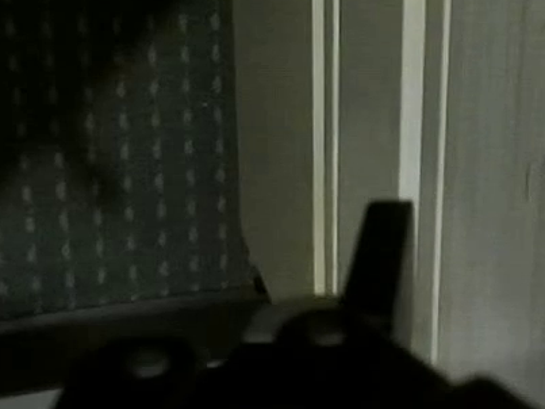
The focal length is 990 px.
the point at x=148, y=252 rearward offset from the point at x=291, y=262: 287 mm
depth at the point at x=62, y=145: 902 mm
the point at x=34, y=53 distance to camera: 869 mm
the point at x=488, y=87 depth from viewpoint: 306 mm
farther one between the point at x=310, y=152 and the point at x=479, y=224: the point at x=310, y=152
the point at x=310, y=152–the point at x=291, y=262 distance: 105 mm
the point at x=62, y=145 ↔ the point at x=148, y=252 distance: 124 mm
